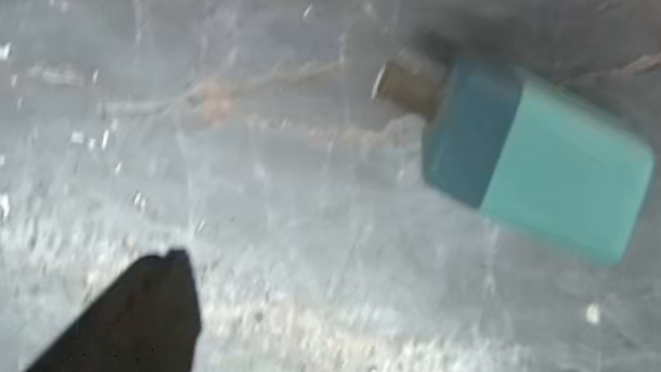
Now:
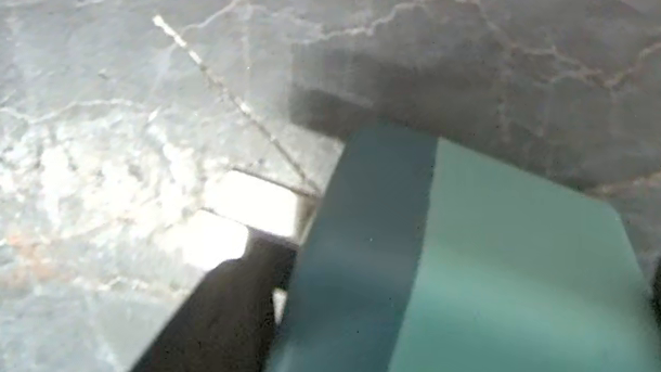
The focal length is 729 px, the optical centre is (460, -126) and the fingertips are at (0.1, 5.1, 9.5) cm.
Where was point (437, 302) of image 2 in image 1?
[531, 112]
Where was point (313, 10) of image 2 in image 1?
out of view
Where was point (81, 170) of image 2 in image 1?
[256, 43]
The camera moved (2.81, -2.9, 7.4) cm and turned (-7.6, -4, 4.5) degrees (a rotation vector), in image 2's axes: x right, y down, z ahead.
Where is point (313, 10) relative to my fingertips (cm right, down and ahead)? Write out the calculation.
Match in image 1: out of view, so can't triangulate
Depth ≈ 12.5 cm
Right of the camera = (x - centre x) * depth / focal length = (313 - 460) * 12.5 / 729 = -2.5 cm
Down from the camera = (y - centre y) * depth / focal length = (10 - (-126)) * 12.5 / 729 = 2.3 cm
Offset = (right, down, depth) - fingertips = (-2.5, 2.3, 12.5) - (0.1, 5.1, 9.5) = (-2.6, -2.8, 3.0) cm
Between the fingers? no
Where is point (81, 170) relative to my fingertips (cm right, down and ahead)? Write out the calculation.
Match in image 1: (256, 43)
Lens distortion: small
Corrected for the turn = (256, 43) rotated by (7.6, 4, -4.5) degrees = (323, -45)
Parallax in x = 323 - 81 = 242 px
Pixels from centre = 323 - 460 = -137 px
Depth = (focal length * move right - pixels from centre * move ahead) / parallax = (729 * 2.81 - (-137) * 7.4) / 242 = (2048.49 - (-1013.8)) / 242 = 3062.29 / 242 = 12.7 cm
Right of the camera ≈ -6.7 cm
Down from the camera ≈ 4.8 cm
Offset = (right, down, depth) - fingertips = (-6.7, 4.8, 12.7) - (0.1, 5.1, 9.5) = (-6.8, -0.3, 3.2) cm
Between the fingers? no
